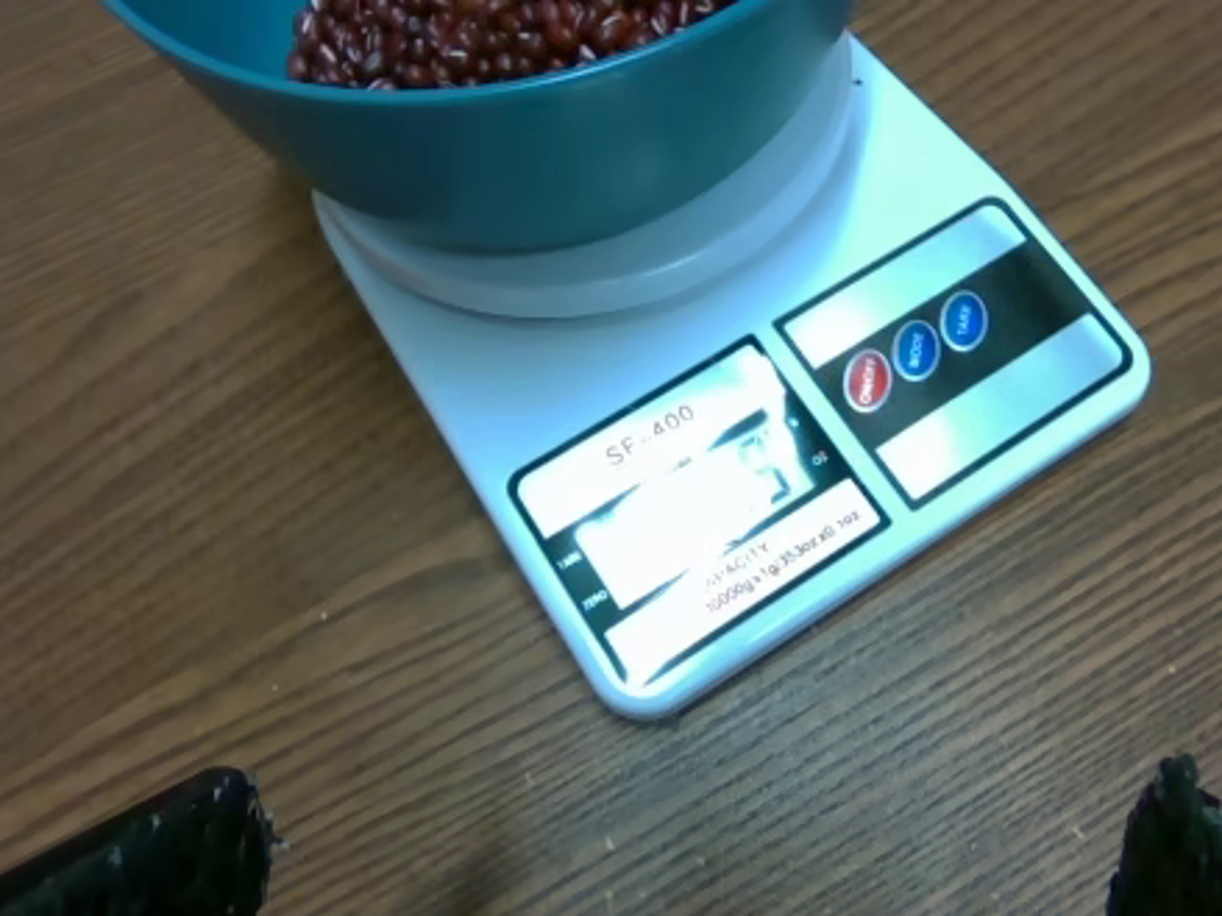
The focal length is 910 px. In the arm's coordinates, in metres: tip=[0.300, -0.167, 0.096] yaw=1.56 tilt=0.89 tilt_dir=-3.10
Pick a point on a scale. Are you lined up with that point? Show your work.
Scale: pixel (733, 477)
Where the gripper would land, going straight down: (735, 873)
Gap right in the picture ≈ 0.000 m
Gap up in the picture ≈ 0.083 m
Picture right, in the arm's axes = (cos(yaw), sin(yaw)) = (cos(1.56), sin(1.56)) = (0.011, 1.000)
Picture up, in the arm's axes = (-sin(yaw), cos(yaw)) = (-1.000, 0.011)
Move = gap right · picture right + gap up · picture up = 0.000 · (0.011, 1.000) + 0.083 · (-1.000, 0.011) = (-0.083, 0.001) m
New position = tip + move = (0.300, -0.167) + (-0.083, 0.001) = (0.217, -0.166) m
Distance to move = √((-0.083)² + 0.001²) = 0.083 m
Lined up (within 0.02 m)? 0.083 ≥ 0.02, so no
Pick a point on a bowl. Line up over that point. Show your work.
Bowl: pixel (541, 140)
Where the gripper would land, going straight down: (735, 873)
Gap right in the picture ≈ -0.029 m
Gap up in the picture ≈ 0.111 m
Picture right, in the arm's axes = (cos(yaw), sin(yaw)) = (cos(1.56), sin(1.56)) = (0.011, 1.000)
Picture up, in the arm's axes = (-sin(yaw), cos(yaw)) = (-1.000, 0.011)
Move = gap right · picture right + gap up · picture up = -0.029 · (0.011, 1.000) + 0.111 · (-1.000, 0.011) = (-0.111, -0.028) m
New position = tip + move = (0.300, -0.167) + (-0.111, -0.028) = (0.189, -0.195) m
Distance to move = √((-0.111)² + (-0.028)²) = 0.114 m
Lined up already (within 0.02 m)? 0.114 ≥ 0.02, so no
